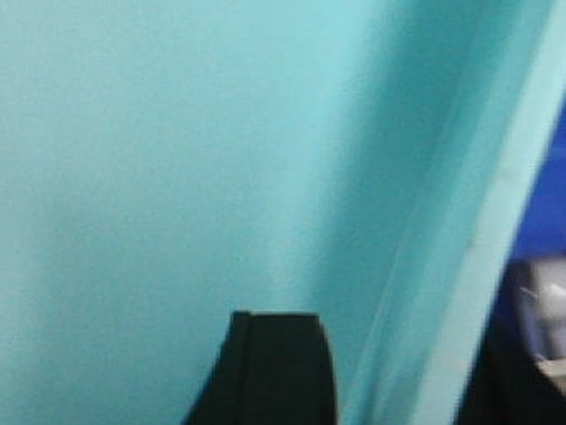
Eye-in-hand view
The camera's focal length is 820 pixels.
the spot at (300, 308) depth from viewpoint: 6.8 inches
Euclidean the spot at (129, 184)–the spot at (462, 156): 3.1 inches
3D dist the spot at (300, 308) to the spot at (487, 424): 3.5 inches
closer to camera (the spot at (129, 184) vs the spot at (487, 424)): the spot at (487, 424)
camera depth of the spot at (181, 286): 7.1 inches
